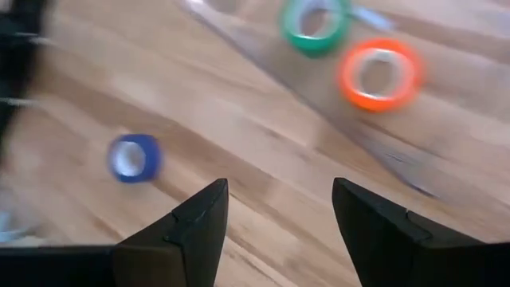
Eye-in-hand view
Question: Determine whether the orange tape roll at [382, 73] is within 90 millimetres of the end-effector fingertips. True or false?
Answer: false

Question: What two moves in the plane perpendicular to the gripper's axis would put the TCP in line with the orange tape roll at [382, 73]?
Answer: right: 104 millimetres, up: 32 millimetres

